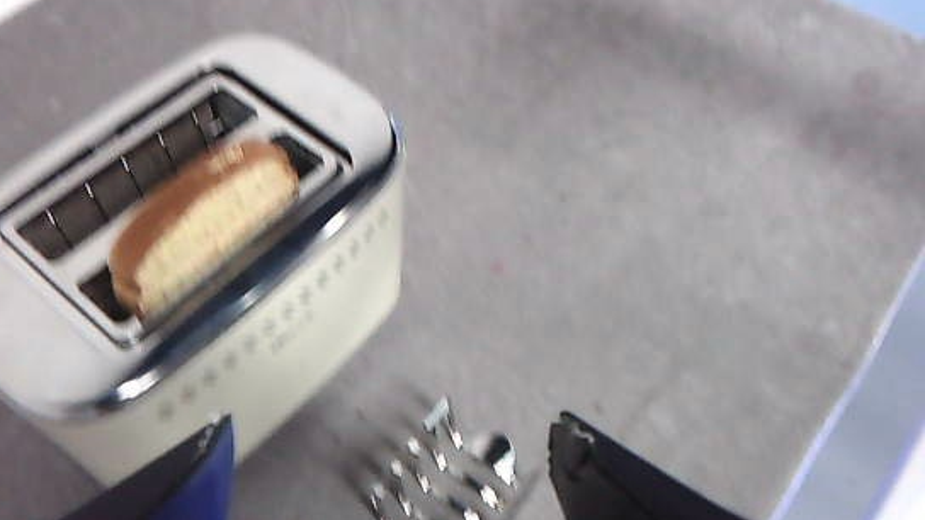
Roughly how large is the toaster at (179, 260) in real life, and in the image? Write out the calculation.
Real span ≈ 25.3 cm
Endpoints: (18, 410), (364, 90)
Span in pixels = √((364 − 18)² + (410 − 90)²) = 471 px
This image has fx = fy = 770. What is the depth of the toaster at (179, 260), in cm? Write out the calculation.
Distance from the camera = focal length × real span ÷ span in pixels = 770 × 25.3 ÷ 471 = 41.4 cm
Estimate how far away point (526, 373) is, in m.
0.56
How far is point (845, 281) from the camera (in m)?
0.59
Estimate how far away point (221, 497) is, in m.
0.12
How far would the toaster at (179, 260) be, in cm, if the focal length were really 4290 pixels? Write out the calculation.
Distance from the camera = focal length × real span ÷ span in pixels = 4290 × 25.3 ÷ 471 = 230.4 cm
